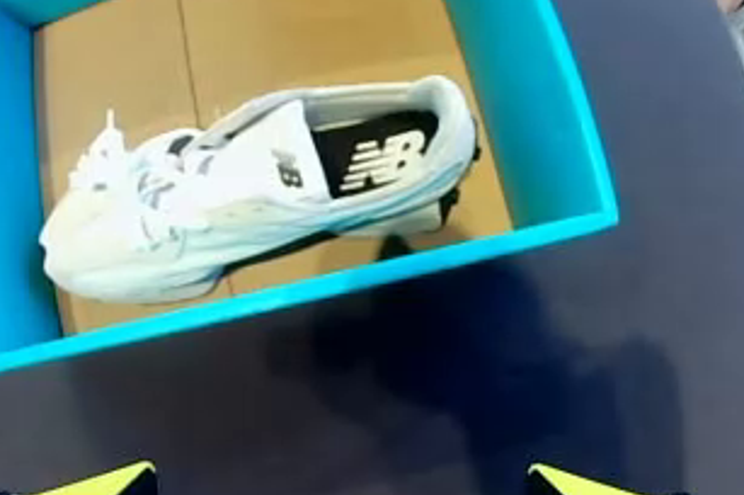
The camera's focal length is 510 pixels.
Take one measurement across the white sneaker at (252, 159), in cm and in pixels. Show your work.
Real span ≈ 8.3 cm
Edge pixels: (243, 106), (270, 254)
Apparent span = √((270 − 243)² + (254 − 106)²) = 150 px
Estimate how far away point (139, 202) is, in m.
0.268
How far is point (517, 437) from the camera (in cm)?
36.3
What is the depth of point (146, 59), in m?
0.358
